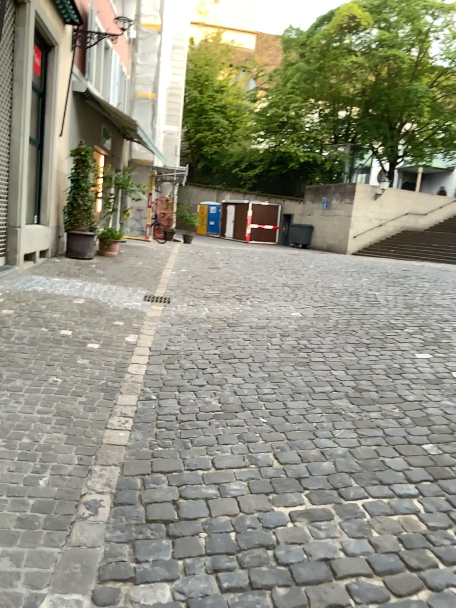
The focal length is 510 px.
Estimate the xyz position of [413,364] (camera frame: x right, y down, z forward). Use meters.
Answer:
(1.74, 0.56, 4.82)

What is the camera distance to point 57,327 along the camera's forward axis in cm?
500

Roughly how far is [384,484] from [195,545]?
3.59 feet

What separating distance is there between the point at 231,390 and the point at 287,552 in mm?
1822

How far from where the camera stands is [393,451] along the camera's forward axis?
310cm

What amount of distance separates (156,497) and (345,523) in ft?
3.00

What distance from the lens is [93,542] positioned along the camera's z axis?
86.3 inches

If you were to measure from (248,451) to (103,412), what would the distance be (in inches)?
40.1

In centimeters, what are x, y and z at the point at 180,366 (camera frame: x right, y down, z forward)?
(-41, 54, 444)

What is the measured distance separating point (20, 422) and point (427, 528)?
232 centimetres

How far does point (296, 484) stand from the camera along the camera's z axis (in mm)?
2700

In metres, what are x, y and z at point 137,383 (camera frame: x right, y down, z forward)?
(-0.70, 0.61, 3.95)

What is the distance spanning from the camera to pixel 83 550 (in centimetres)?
214

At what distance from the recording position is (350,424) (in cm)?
345

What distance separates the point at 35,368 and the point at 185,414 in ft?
4.27

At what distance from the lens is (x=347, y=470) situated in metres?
2.86

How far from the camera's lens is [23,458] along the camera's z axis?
273 cm

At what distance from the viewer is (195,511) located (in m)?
2.45
